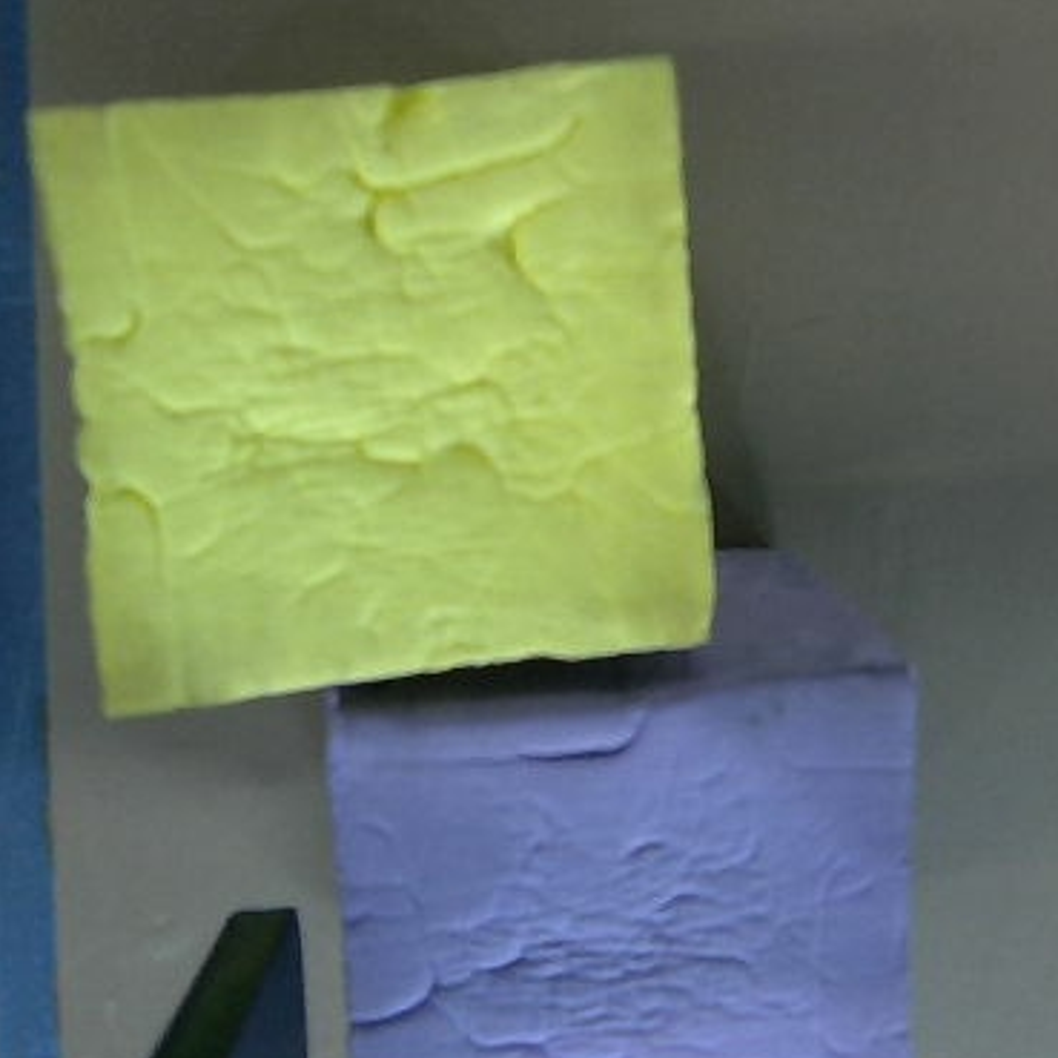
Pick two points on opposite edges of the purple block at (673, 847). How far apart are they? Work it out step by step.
True span ≈ 6.1 cm
Edge pixels: (336, 847), (907, 847)
Span in pixels = 907 − 336 = 571 px
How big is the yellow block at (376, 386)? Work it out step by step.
True span ≈ 5.9 cm
Edge pixels: (82, 412), (693, 359)
Span in pixels = √((693 − 82)² + (412 − 359)²) = 613 px
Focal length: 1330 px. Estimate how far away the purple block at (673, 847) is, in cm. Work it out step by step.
Distance from the camera = focal length × true span ÷ span in pixels = 1330 × 6.1 ÷ 571 = 14.2 cm
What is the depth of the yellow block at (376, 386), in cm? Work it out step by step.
Distance from the camera = focal length × true span ÷ span in pixels = 1330 × 5.9 ÷ 613 = 12.8 cm
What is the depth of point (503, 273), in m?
0.13
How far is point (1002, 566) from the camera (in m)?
0.20
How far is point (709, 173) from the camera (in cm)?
18.9
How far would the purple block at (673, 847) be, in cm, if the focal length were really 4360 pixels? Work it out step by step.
Distance from the camera = focal length × true span ÷ span in pixels = 4360 × 6.1 ÷ 571 = 46.6 cm
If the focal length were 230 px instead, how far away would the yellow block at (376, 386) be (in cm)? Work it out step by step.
Distance from the camera = focal length × true span ÷ span in pixels = 230 × 5.9 ÷ 613 = 2.2 cm
